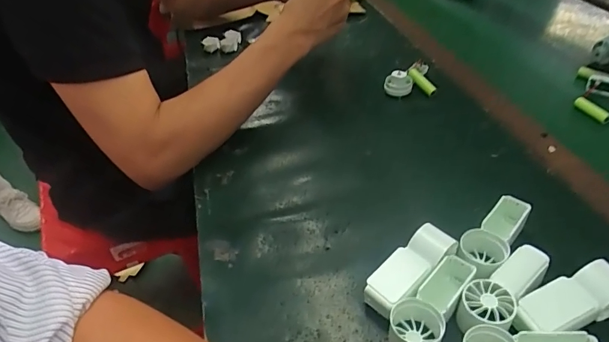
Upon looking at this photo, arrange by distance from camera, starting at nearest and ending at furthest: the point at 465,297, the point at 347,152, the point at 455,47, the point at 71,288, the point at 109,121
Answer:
1. the point at 71,288
2. the point at 465,297
3. the point at 109,121
4. the point at 347,152
5. the point at 455,47

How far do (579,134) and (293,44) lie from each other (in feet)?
1.384

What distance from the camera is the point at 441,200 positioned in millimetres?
460

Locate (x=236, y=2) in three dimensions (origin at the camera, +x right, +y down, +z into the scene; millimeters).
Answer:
(-132, -329, 822)

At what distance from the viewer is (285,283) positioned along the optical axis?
0.392 metres

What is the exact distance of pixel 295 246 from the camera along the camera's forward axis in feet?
1.378

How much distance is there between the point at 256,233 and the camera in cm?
43.3

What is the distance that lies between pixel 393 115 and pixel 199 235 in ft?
1.023

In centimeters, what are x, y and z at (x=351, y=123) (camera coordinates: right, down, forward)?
(6.6, -6.7, 59.5)

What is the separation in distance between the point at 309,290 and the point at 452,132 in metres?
0.291

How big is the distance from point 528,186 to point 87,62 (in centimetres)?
47.9

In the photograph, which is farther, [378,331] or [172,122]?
[172,122]

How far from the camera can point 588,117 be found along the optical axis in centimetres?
58.3

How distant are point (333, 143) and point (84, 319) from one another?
35.6cm

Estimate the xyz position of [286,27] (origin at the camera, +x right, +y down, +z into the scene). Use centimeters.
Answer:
(-2.3, -18.3, 53.7)

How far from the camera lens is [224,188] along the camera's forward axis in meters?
0.493

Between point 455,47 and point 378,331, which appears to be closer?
point 378,331

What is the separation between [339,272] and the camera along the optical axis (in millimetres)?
397

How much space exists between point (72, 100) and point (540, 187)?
1.677 feet

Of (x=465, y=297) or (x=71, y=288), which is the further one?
(x=465, y=297)

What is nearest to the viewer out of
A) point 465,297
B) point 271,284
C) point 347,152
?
point 465,297

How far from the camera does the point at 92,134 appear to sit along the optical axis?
47.2cm

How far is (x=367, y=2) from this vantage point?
1029 millimetres
